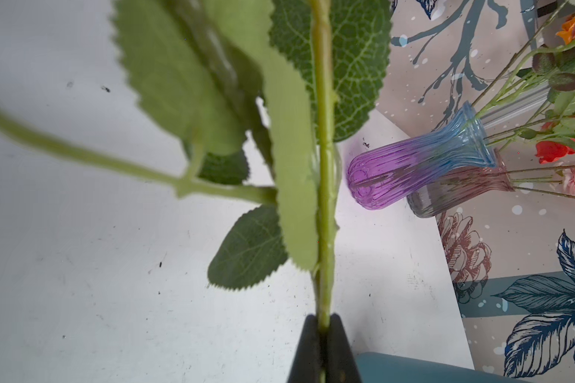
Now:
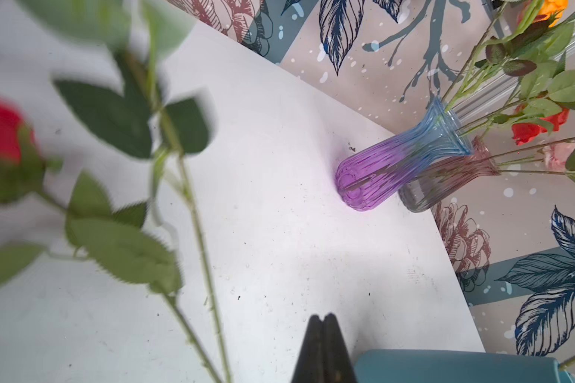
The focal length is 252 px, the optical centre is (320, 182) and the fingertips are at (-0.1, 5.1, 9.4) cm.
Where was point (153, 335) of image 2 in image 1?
[152, 314]
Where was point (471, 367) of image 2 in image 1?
out of view
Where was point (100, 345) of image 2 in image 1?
[97, 319]
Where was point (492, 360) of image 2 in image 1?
[499, 382]
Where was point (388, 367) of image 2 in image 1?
[387, 373]
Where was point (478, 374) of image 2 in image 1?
out of view
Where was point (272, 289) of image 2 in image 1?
[276, 279]
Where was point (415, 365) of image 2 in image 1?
[416, 376]
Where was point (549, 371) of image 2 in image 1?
out of view
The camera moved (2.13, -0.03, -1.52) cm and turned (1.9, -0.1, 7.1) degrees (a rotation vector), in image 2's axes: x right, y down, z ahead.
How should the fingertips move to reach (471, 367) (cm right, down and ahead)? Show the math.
Match in image 1: out of view, so can't triangulate
Depth ≈ 24.5 cm
Right of the camera ≈ 14.7 cm
Down from the camera ≈ 16.8 cm
From the fingertips = (right, down, depth) − fingertips = (14.7, 16.8, 24.5) − (-0.1, 5.1, 9.4) = (14.8, 11.7, 15.1) cm
Is that point where the fingertips would close? no
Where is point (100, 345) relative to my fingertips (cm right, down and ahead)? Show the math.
Match in image 1: (97, 319)
Lens distortion: small, but non-square pixels can throw off triangulation
Depth ≈ 19.2 cm
Right of the camera ≈ -16.8 cm
Down from the camera ≈ 11.7 cm
From the fingertips = (right, down, depth) − fingertips = (-16.8, 11.7, 19.2) − (-0.1, 5.1, 9.4) = (-16.7, 6.6, 9.8) cm
Is that point where the fingertips would close? no
